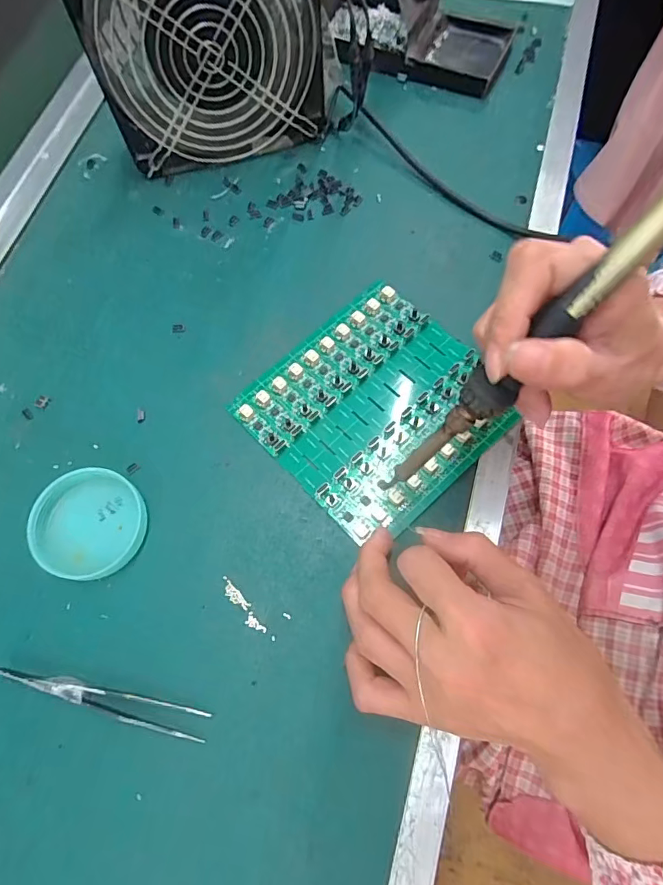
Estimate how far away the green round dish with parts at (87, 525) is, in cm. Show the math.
Endpoints: (26, 525), (148, 524)
Physical span ≈ 7.2 cm
Span in the image = √((148 − 26)² + (525 − 524)²) = 122 px
Focal length ≈ 480 px
Depth = focal length × physical span ÷ span in the image = 480 × 7.2 ÷ 122 = 28.3 cm
